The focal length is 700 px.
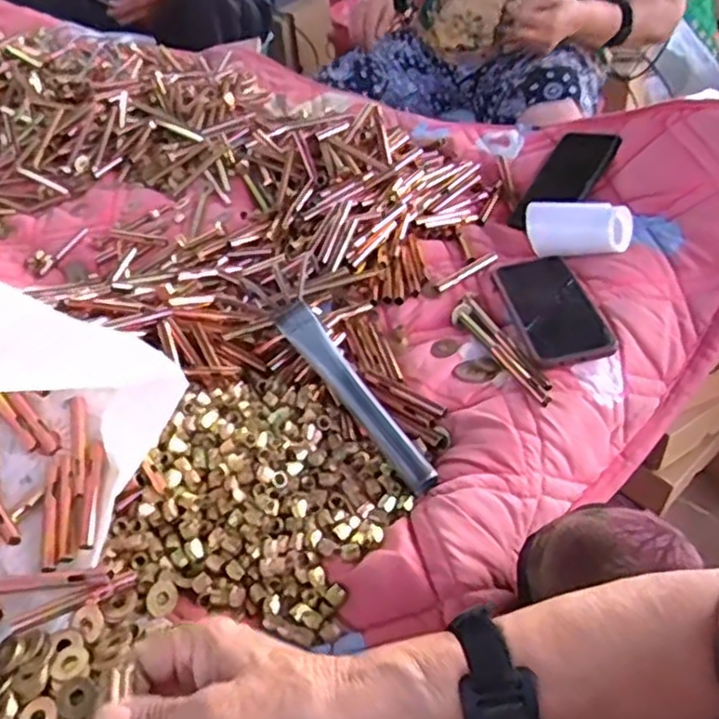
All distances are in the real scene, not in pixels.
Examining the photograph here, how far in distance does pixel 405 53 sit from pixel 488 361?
2.788 ft

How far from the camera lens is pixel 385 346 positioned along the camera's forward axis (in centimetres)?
67.7

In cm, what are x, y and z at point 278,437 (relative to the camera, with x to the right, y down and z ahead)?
(-6.8, 6.5, 58.7)

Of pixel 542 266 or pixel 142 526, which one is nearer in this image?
pixel 142 526

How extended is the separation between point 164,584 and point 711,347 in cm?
53.1

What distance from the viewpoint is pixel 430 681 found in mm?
335

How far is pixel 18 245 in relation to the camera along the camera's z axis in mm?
901

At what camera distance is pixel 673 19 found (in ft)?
3.480

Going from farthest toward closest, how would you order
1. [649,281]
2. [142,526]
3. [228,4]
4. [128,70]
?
1. [228,4]
2. [128,70]
3. [649,281]
4. [142,526]

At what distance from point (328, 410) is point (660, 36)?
85.3 cm

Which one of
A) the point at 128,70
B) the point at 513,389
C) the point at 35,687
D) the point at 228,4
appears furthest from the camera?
the point at 228,4

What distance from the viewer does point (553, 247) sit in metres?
0.746

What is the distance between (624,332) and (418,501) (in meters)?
0.260

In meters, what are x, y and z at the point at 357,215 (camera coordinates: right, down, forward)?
(-0.003, -0.157, 0.770)

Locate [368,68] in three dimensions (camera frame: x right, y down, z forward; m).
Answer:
(0.016, -0.525, 1.265)

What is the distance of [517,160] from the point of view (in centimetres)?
87.4

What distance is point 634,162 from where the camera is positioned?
2.563ft

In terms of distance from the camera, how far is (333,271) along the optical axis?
0.740 meters

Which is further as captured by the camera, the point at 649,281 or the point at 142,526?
the point at 649,281

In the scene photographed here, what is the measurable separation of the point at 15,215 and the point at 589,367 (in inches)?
30.31

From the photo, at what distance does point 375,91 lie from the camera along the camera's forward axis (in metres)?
1.283

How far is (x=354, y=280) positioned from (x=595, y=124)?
0.362 m

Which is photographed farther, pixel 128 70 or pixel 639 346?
pixel 128 70
